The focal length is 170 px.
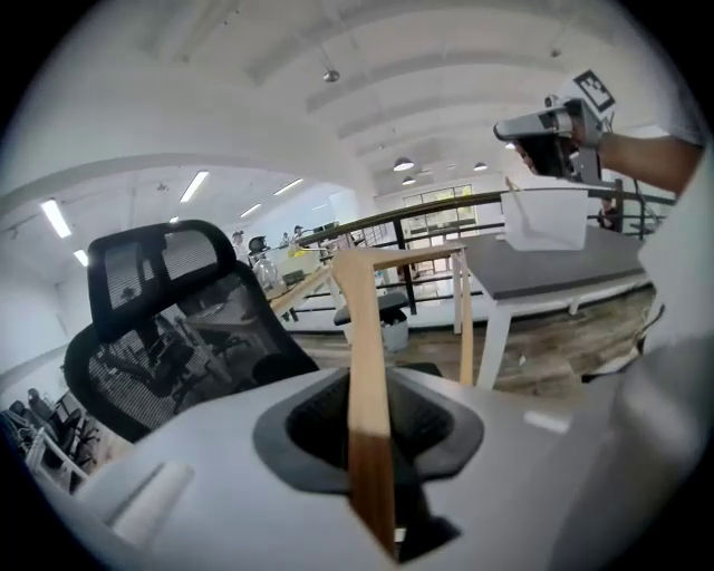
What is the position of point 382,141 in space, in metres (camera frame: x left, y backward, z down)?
(-0.595, -4.166, -4.395)

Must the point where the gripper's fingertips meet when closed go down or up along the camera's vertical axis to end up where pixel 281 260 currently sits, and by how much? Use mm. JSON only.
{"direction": "up", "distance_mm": 241}

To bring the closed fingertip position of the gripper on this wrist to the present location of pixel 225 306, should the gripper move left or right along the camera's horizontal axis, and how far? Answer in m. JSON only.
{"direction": "left", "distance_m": 0.355}

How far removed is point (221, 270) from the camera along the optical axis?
355 millimetres

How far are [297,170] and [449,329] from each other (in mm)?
3055

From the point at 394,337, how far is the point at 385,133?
5.444 m

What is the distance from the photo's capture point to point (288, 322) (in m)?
1.983

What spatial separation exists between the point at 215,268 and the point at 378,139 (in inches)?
226.85

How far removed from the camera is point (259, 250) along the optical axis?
1817mm

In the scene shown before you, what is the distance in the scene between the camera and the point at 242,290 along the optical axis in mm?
422

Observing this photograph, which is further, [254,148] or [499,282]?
[254,148]

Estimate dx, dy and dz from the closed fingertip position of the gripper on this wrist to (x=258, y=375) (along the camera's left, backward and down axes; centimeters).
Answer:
(27.2, -24.3, 17.7)

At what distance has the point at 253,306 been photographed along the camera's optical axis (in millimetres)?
443

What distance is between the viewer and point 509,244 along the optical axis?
62.9 cm

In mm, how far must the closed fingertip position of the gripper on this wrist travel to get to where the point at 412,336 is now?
1378

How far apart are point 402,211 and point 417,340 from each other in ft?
3.361

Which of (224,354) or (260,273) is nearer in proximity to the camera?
(224,354)

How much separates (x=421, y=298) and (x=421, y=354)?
1.593 feet

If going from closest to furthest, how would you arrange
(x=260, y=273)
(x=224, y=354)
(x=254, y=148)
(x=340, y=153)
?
(x=224, y=354)
(x=260, y=273)
(x=254, y=148)
(x=340, y=153)

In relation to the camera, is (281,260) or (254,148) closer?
(281,260)

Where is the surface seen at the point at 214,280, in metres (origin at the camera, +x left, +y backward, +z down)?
(0.368, -0.338, -0.010)

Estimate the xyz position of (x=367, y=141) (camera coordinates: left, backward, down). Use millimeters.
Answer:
(-148, -4052, -4257)

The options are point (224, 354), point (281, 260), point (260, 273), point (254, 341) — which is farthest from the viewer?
point (281, 260)

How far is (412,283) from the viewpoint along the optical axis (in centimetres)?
138.2

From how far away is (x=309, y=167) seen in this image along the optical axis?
8.551ft

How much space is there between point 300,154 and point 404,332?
3163mm

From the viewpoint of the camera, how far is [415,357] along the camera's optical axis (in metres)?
1.176
